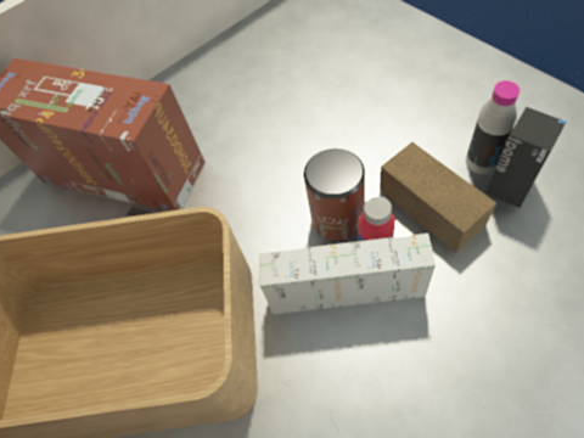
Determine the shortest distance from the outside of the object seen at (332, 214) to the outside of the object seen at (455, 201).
1.5 inches

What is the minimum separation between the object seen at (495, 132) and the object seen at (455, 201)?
2.2 inches

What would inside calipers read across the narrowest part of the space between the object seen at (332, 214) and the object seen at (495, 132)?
6.5 inches

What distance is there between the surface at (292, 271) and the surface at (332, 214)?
3.8 inches

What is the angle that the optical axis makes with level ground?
58 degrees

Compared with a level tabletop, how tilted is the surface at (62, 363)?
0 degrees

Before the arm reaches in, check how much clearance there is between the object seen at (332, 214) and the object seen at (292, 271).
2.0 inches

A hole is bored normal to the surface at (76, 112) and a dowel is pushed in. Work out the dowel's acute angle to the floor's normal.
0 degrees

